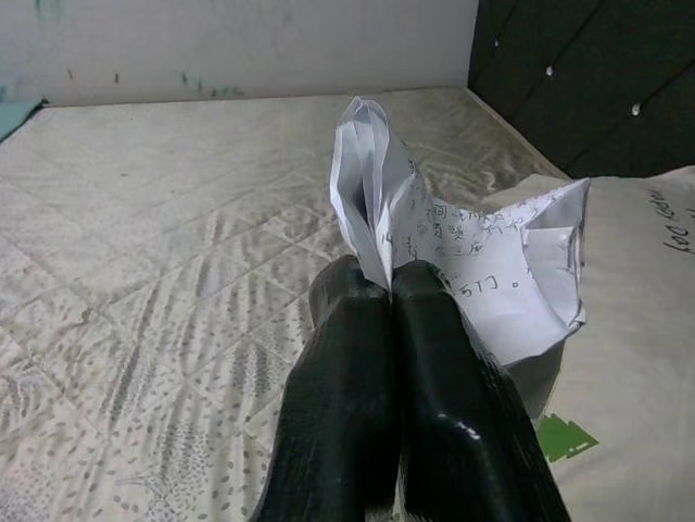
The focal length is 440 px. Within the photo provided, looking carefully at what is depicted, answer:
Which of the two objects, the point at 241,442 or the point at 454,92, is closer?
the point at 241,442

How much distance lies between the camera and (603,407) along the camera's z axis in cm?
33.5

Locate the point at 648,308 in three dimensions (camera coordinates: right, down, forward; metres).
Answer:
(0.263, 0.043, 0.387)

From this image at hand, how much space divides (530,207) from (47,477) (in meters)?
0.508

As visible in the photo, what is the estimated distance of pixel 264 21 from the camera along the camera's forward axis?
1.136m

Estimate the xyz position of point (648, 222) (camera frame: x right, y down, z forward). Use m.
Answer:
(0.330, -0.039, 0.485)

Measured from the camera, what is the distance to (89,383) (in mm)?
512

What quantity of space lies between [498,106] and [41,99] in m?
1.189

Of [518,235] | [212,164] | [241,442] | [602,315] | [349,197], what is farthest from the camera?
[212,164]

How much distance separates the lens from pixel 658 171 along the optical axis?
66.8cm

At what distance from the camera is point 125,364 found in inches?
20.89

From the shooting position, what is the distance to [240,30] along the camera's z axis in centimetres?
114.5

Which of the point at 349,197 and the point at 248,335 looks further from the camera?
the point at 248,335

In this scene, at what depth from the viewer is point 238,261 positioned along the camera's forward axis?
2.229ft

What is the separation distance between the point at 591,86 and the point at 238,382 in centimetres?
76.0

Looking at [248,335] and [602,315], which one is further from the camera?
[248,335]

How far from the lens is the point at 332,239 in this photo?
721mm

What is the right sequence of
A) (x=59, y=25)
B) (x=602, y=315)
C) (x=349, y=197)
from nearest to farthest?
1. (x=349, y=197)
2. (x=602, y=315)
3. (x=59, y=25)

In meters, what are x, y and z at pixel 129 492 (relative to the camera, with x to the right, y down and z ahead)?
(-0.203, 0.219, 0.418)

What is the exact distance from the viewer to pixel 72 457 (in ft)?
1.458

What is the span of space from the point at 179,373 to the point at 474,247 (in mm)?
478

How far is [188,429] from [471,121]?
3.013 feet

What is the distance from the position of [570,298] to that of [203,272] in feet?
1.998
